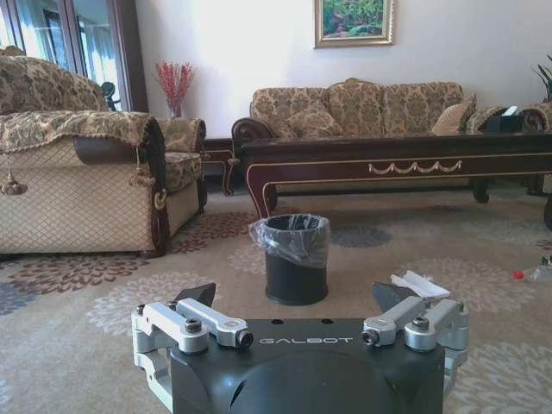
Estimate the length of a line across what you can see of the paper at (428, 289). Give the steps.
Actual size ≈ 18.1 cm
Opposite edges: (401, 276), (445, 297)
Size in the image = √((445 - 401)² + (297 - 276)²) = 49 px
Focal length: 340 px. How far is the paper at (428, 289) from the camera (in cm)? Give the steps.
Depth = focal length × actual size / size in the image = 340 × 18.1 / 49 = 125.6 cm
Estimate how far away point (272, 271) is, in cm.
114.3
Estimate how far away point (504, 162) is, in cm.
166.3
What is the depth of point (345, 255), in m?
1.566
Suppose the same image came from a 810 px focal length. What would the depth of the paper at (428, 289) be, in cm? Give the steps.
Depth = focal length × actual size / size in the image = 810 × 18.1 / 49 = 299.2 cm
